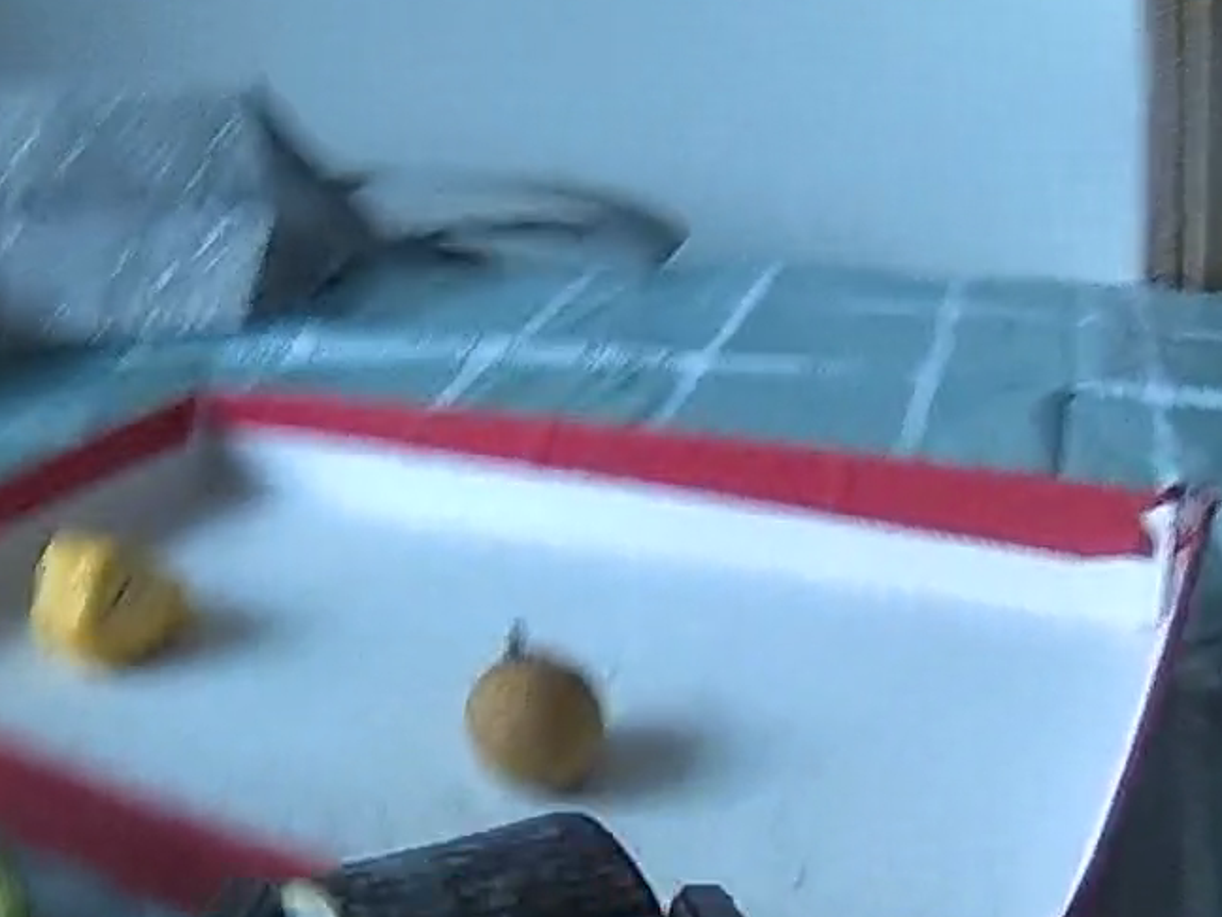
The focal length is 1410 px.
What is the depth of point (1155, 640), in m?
0.308
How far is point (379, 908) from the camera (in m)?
0.126
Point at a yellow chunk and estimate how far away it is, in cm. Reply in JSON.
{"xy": [108, 606], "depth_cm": 34.4}
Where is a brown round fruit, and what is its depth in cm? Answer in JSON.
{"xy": [538, 725], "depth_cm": 28.1}
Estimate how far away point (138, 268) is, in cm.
64.8
